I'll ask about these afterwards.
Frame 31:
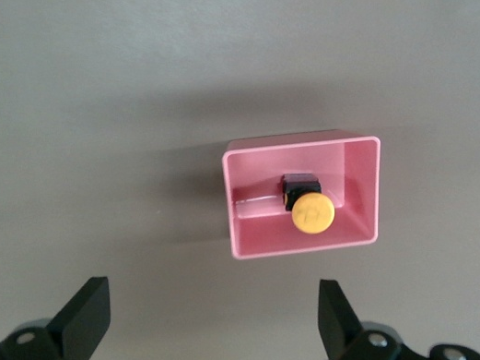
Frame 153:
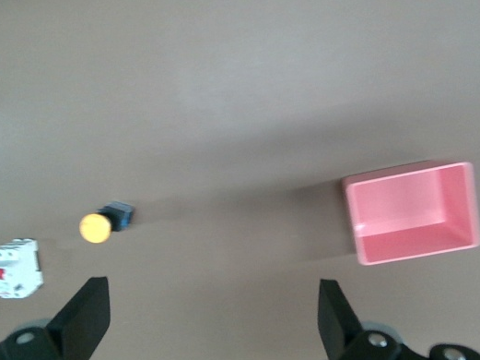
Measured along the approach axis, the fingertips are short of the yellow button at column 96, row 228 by 29.3 centimeters.
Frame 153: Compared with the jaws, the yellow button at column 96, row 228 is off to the left.
